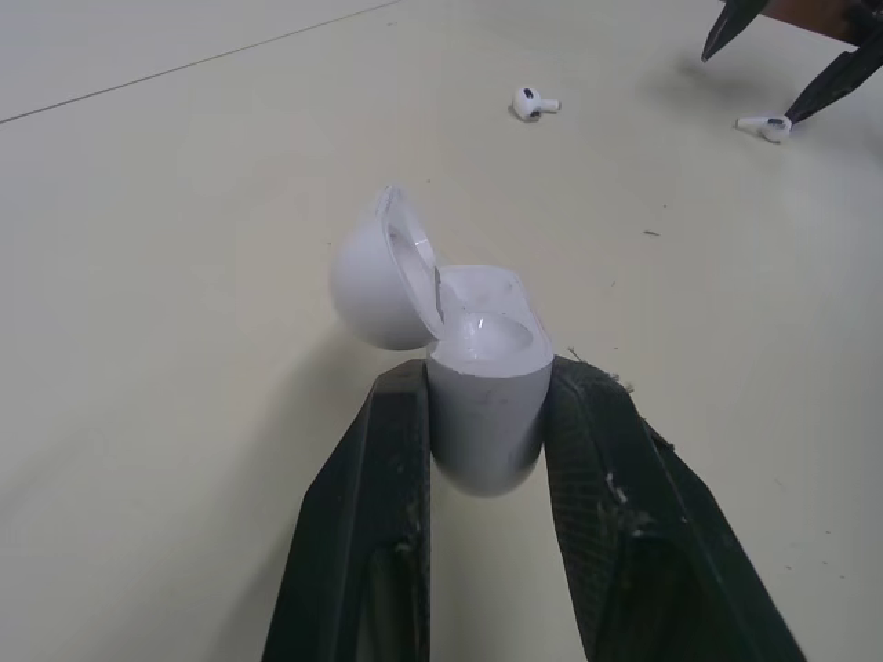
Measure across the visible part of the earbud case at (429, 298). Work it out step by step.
Real size ≈ 4.9 cm
Opposite edges: (372, 210), (536, 461)
Size in pixels = √((536 − 372)² + (461 − 210)²) = 300 px
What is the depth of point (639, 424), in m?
0.070
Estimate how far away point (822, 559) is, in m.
0.146
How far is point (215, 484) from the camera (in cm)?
12.7
